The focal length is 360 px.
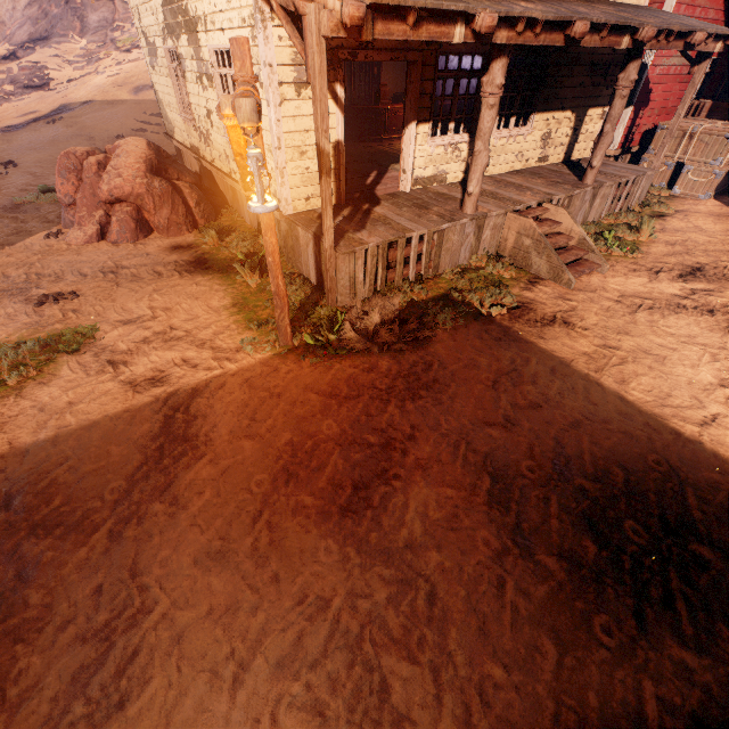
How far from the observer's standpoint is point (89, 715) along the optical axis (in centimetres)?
237

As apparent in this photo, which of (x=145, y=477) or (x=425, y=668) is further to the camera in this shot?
(x=145, y=477)

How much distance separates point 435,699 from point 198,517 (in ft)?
7.78

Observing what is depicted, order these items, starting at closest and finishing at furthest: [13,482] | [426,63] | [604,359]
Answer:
[13,482]
[604,359]
[426,63]

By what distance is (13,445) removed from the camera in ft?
13.1

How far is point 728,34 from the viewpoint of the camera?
7.96 metres

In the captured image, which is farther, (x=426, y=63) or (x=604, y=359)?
(x=426, y=63)

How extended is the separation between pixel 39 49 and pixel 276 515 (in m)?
35.2

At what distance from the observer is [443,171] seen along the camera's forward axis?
27.1ft

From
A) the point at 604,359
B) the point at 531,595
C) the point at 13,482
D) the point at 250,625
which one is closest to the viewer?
the point at 250,625

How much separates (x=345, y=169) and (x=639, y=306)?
5.81m

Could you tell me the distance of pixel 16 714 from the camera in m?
2.38

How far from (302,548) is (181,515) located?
3.90 ft

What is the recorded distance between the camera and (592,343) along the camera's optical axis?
5531mm

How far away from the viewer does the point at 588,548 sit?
10.6 ft

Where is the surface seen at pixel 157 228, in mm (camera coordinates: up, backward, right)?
(3145, -8422, -4777)

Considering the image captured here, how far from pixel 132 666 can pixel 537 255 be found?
7.94 metres

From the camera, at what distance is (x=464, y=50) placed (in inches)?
273

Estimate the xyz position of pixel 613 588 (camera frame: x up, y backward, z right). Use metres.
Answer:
(-1.83, -2.98, 2.04)

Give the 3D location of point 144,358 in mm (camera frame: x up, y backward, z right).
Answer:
(88, -5102, -3085)

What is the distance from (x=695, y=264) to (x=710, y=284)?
91 centimetres

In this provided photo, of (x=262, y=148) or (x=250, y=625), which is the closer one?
(x=250, y=625)

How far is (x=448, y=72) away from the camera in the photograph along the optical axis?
23.0 feet
